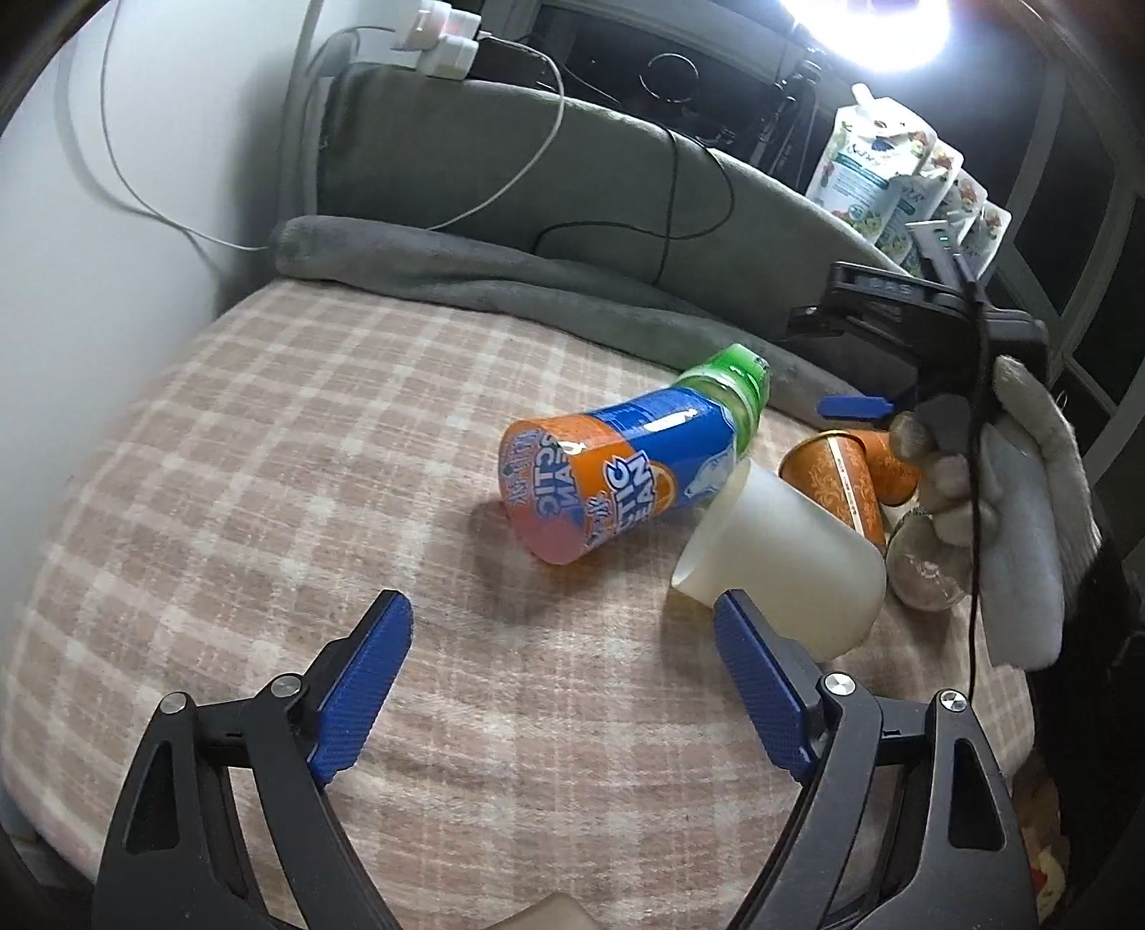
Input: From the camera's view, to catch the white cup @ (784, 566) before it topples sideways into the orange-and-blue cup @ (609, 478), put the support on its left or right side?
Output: Left
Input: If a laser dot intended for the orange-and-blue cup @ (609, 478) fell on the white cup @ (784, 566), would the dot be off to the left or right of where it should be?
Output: Right
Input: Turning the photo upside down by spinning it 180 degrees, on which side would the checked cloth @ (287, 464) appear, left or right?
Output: Right
